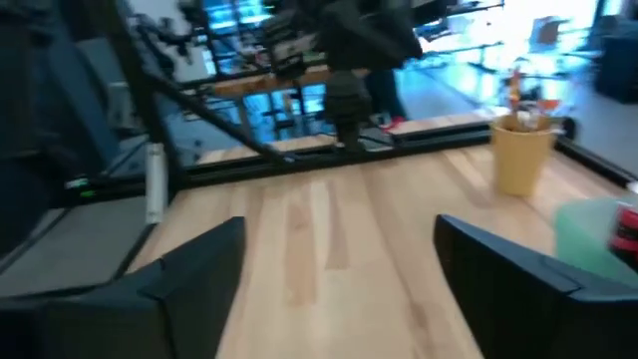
<question>In this picture, how far from the camera is point column 617, row 37? Measure in mm. Just the number.</question>
<answer>2600</answer>
<question>In this picture, how far from the camera is point column 543, row 285? Measure in mm. Just the number.</question>
<answer>64</answer>
<question>In this picture, how far from the camera is point column 178, row 189? Measure in mm. Just the number.</question>
<answer>663</answer>
<question>In this picture, how far from the camera is point column 376, row 53? Measure in mm. Just the number.</question>
<answer>280</answer>
<question>In this picture, how far from the camera is point column 281, row 335? Measure in mm. Just the number.</question>
<answer>339</answer>
<question>In this picture, how far from the camera is point column 601, row 274? Measure in mm. Just the number.</question>
<answer>301</answer>
